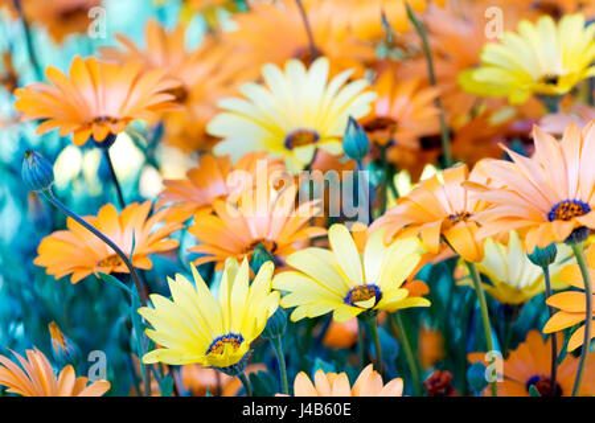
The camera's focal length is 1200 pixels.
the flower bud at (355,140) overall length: 1.6 centimeters
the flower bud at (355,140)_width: 1.0 centimeters
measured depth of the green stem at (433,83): 54.6 centimeters
